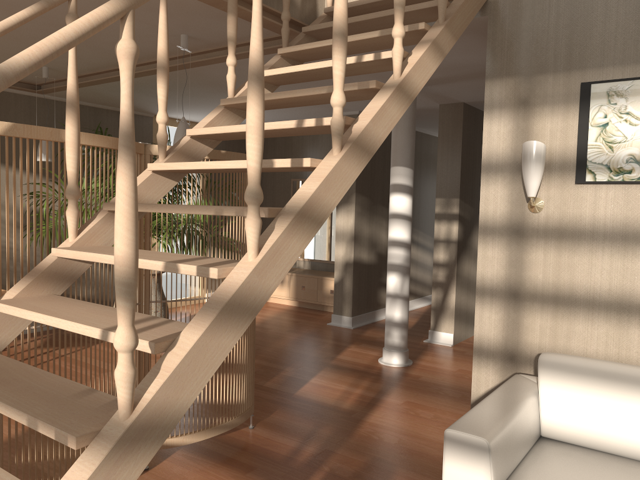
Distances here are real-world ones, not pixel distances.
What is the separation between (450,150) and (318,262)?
9.45 ft

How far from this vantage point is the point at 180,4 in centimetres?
314

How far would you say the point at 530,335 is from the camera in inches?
114

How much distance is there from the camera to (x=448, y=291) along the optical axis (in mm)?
5541

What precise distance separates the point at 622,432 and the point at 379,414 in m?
1.71

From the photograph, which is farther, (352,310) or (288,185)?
(288,185)

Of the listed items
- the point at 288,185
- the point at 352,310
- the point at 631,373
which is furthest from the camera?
the point at 288,185

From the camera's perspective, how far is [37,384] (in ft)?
5.11

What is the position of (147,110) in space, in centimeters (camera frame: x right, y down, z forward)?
(-198, -149, 637)

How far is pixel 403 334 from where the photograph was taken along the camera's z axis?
4.79 meters

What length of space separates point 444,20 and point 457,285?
3409mm

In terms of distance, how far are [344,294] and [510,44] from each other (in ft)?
12.5

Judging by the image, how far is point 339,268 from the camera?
20.6ft

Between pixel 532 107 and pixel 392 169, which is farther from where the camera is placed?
pixel 392 169

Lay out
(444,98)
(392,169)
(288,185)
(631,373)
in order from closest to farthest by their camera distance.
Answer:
(631,373)
(392,169)
(444,98)
(288,185)

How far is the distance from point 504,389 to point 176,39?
9.97ft

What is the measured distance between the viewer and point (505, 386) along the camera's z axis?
8.14 feet

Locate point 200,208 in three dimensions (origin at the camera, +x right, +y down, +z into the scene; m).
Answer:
(-0.40, -0.11, 1.87)

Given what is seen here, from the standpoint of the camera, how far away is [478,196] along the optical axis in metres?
5.87

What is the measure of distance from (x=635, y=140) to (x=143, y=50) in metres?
3.32

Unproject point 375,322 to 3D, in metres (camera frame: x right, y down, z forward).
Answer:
(0.65, 0.98, 6.53)

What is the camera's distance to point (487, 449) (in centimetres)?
191
